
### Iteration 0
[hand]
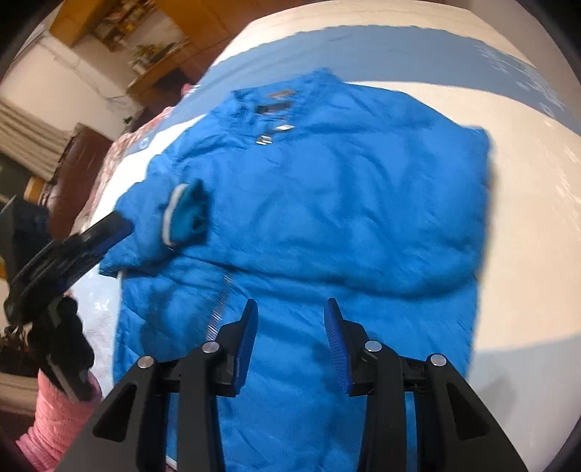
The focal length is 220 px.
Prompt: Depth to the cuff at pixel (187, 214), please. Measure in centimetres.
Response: Around 21cm.

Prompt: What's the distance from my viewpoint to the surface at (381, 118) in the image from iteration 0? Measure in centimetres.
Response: Around 18cm.


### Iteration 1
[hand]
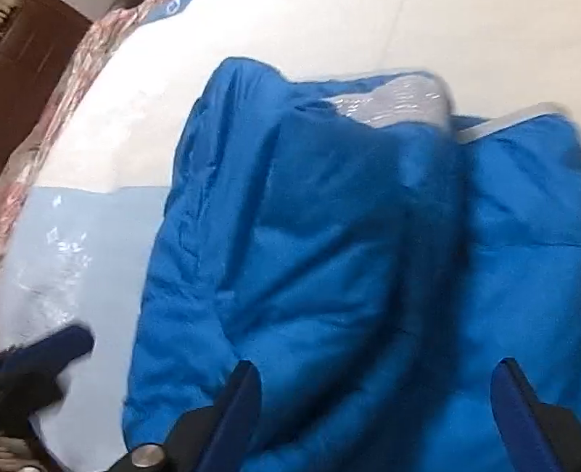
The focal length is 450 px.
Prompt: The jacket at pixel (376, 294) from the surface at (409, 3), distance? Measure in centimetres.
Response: Around 28cm.

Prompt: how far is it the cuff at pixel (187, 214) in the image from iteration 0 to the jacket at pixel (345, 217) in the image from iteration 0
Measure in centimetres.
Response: Around 15cm.

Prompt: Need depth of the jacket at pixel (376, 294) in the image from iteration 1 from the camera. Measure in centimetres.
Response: Around 16cm.

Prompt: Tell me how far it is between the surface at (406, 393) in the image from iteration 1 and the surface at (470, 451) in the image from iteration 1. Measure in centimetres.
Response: Around 4cm.

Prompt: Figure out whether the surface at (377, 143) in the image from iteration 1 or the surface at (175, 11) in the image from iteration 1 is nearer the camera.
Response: The surface at (377, 143) in the image from iteration 1.

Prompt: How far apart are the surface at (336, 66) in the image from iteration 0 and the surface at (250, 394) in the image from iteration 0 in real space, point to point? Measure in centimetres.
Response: Around 42cm.

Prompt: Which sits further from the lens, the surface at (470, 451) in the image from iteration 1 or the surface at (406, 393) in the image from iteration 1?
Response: The surface at (406, 393) in the image from iteration 1.

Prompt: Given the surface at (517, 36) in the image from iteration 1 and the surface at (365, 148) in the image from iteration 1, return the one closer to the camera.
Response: The surface at (365, 148) in the image from iteration 1.

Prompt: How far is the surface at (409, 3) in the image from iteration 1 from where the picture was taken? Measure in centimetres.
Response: Around 32cm.

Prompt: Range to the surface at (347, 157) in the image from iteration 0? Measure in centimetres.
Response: Around 18cm.

